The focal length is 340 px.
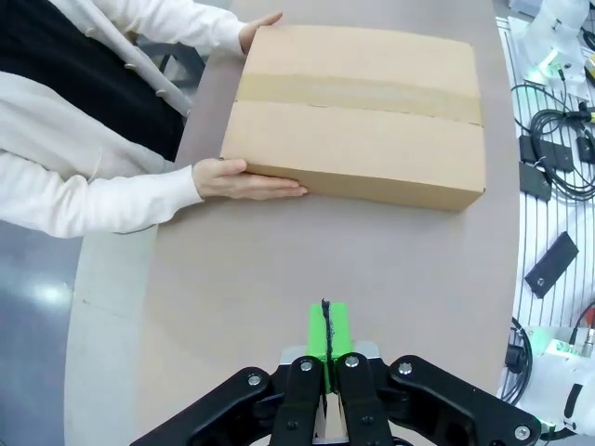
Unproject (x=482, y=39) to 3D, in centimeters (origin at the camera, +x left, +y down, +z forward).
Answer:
(-37.6, -38.1, 53.5)

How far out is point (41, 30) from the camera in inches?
12.52

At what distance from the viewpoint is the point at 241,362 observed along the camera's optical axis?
0.48 m

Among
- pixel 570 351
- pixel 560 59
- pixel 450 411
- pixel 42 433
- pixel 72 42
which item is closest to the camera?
pixel 450 411

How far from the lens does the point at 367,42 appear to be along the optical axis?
44.6 centimetres

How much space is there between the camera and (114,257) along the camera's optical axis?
1504mm

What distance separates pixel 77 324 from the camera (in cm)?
146.9

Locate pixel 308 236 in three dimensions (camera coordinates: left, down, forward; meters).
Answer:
(-0.017, 0.014, 0.507)

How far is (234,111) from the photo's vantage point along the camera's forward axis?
0.45m

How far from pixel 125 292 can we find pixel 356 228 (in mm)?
1357

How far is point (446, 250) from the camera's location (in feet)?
1.55

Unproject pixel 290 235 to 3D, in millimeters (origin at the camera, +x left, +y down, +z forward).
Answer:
(9, 12, 512)

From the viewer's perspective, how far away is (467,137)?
39.7 cm

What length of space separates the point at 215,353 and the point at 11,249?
2.14 m

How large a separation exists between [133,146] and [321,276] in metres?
0.40

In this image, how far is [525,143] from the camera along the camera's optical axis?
0.62 metres

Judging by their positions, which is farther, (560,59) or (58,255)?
(58,255)

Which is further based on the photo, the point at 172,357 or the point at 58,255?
the point at 58,255

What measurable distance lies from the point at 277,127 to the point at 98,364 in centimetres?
161.6

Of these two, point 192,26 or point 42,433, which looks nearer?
point 192,26

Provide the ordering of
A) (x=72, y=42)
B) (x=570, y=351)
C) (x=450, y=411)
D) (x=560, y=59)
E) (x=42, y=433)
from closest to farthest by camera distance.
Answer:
(x=450, y=411), (x=72, y=42), (x=570, y=351), (x=560, y=59), (x=42, y=433)

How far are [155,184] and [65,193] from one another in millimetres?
142

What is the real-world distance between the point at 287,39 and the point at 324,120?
163 mm
